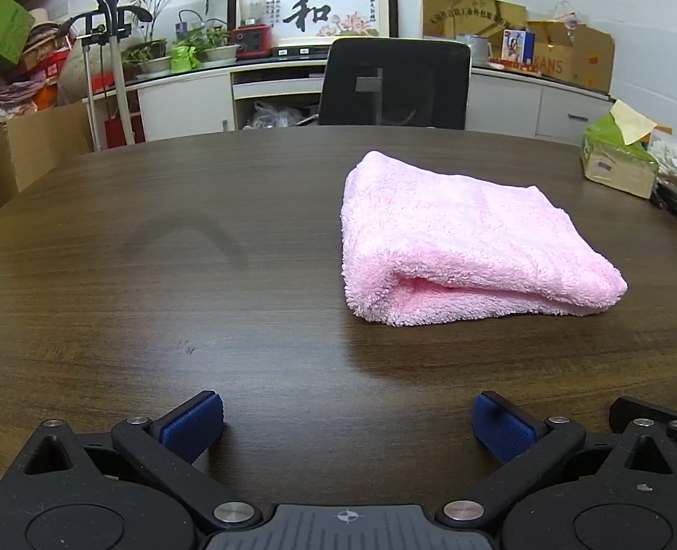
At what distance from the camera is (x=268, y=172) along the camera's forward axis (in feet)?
1.29

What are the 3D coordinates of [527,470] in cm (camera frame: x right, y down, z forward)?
(4.1, 4.2, 6.9)

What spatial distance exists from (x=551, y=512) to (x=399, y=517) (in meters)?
0.03

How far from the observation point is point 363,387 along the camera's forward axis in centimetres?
16.5

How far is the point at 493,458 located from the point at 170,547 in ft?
0.41

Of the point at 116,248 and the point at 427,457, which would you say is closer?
the point at 427,457

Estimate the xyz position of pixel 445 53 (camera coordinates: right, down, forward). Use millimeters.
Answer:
(296, -640, 958)

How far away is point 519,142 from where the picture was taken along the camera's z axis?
538 millimetres

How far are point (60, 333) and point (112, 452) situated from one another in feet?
0.54

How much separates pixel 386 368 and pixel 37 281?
27.6cm

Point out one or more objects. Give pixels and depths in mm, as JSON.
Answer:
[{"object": "dark brown wood-grain table", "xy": [143, 286], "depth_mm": 232}]

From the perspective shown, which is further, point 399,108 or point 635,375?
point 399,108

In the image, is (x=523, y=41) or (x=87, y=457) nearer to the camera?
(x=87, y=457)

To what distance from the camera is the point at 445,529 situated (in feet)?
0.18

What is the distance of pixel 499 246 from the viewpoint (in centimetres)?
19.9

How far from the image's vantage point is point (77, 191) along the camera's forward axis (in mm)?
410

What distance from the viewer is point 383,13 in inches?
66.86

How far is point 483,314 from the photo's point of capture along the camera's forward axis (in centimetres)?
19.6
